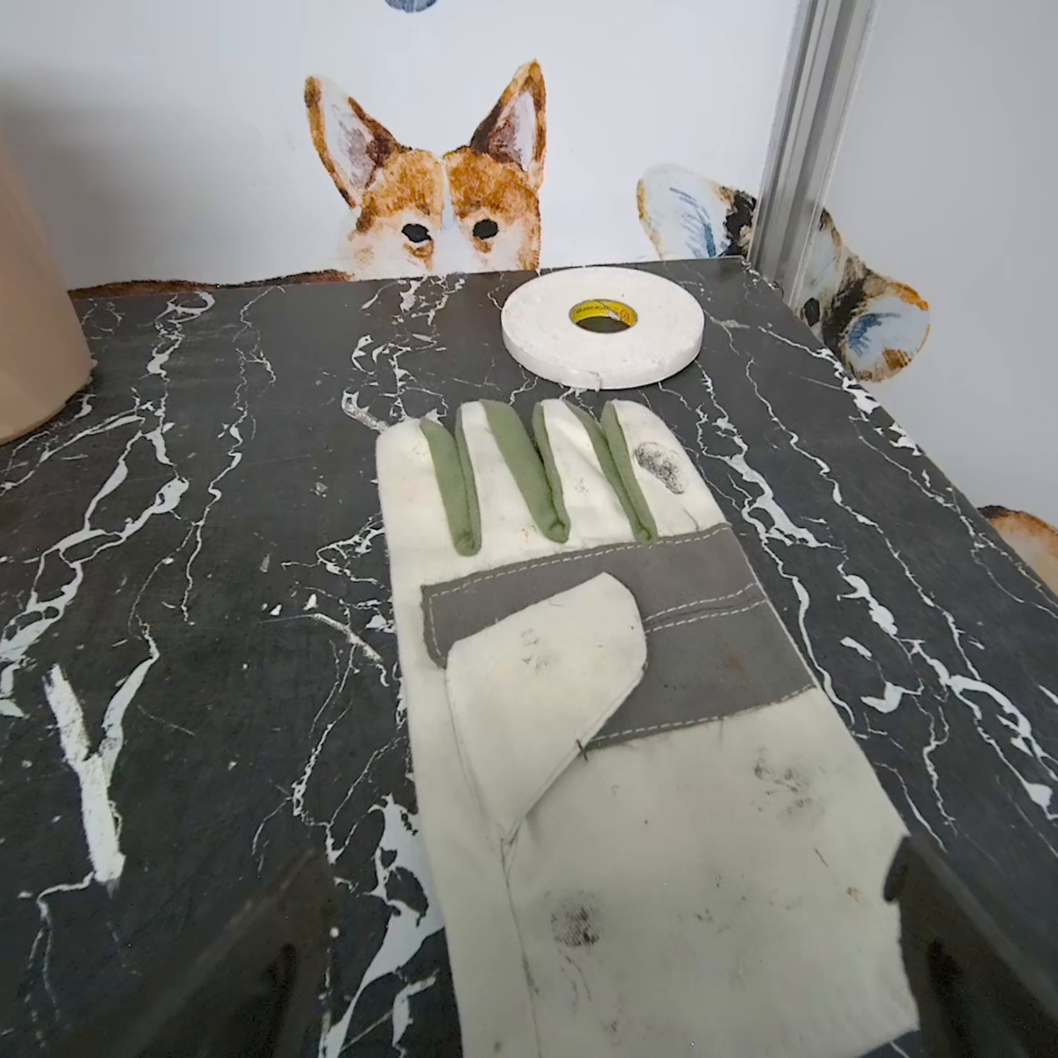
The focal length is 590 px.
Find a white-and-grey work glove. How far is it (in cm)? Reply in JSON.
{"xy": [665, 828], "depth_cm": 17.0}
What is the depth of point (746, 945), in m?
0.15
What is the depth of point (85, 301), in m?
0.36
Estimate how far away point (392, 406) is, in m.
0.30
